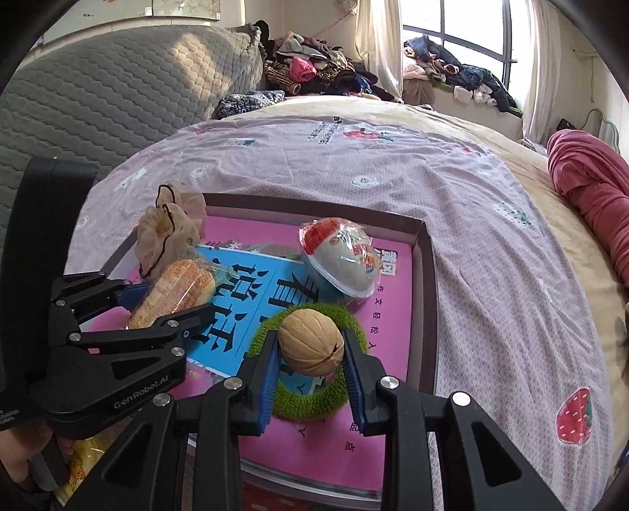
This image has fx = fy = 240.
lens-to-walnut near 311,342 distance:
0.105 metres.
camera range to pixel 303,289:
0.196 metres.
the shallow tray near 427,311 z-depth:
0.157 metres.
pixel 115,295 depth value:
0.130 metres.
pixel 139,252 or pixel 210,358 nearer camera:
Pixel 210,358.
